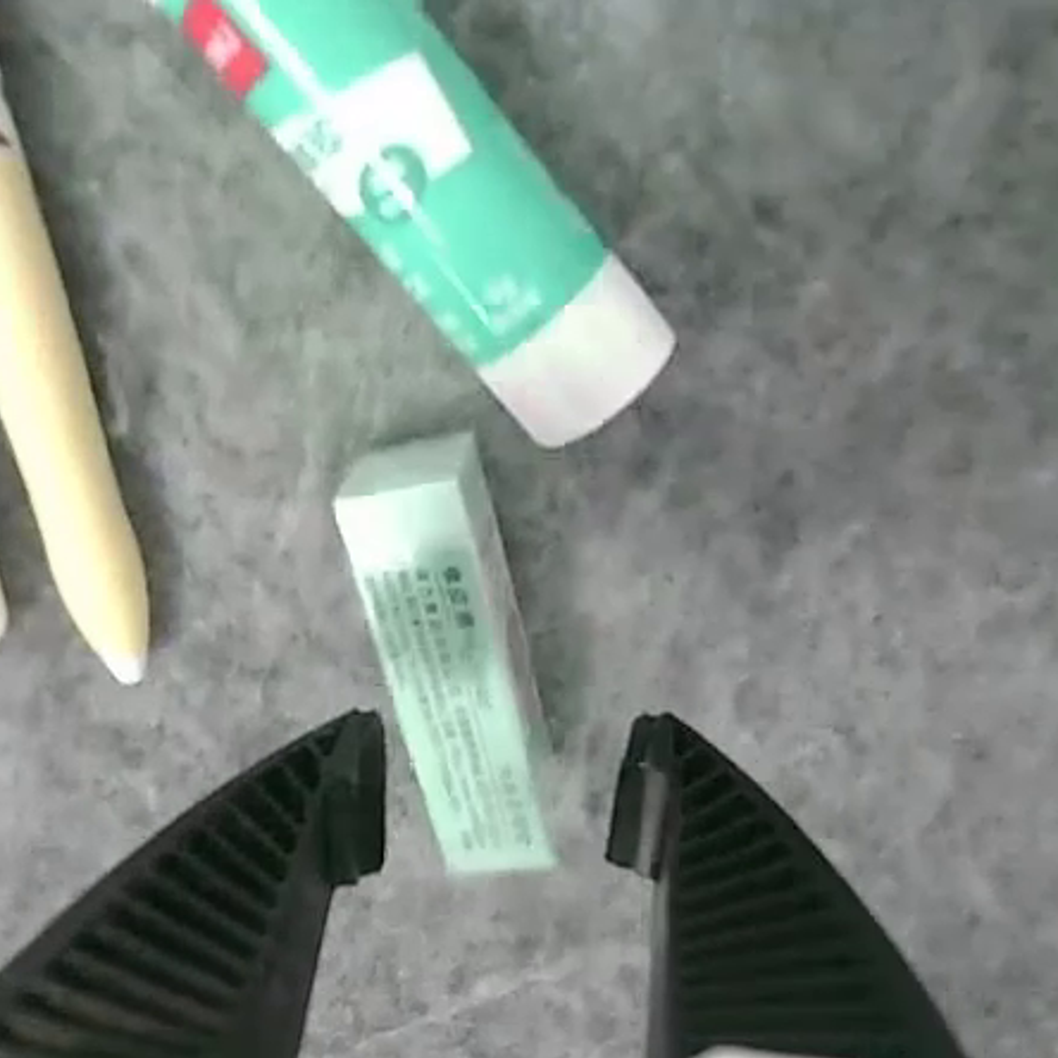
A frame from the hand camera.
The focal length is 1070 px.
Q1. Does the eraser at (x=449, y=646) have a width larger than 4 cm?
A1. No.

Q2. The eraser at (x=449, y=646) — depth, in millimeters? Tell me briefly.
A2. The eraser at (x=449, y=646) has a depth from the camera of 139 mm.

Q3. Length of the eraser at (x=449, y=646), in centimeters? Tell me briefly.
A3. Judging from the image, the eraser at (x=449, y=646) is about 6.3 cm long.

